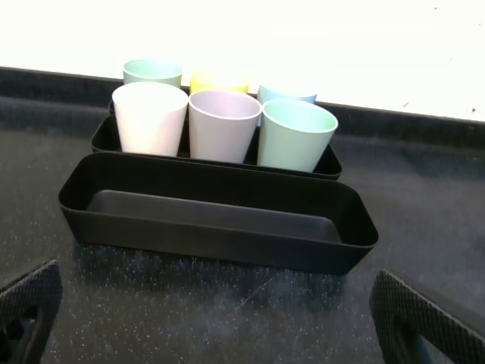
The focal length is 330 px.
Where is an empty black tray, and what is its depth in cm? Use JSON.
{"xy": [216, 214], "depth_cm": 35.4}
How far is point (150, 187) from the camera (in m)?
0.36
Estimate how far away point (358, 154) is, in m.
0.51
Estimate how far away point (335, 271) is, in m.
0.30
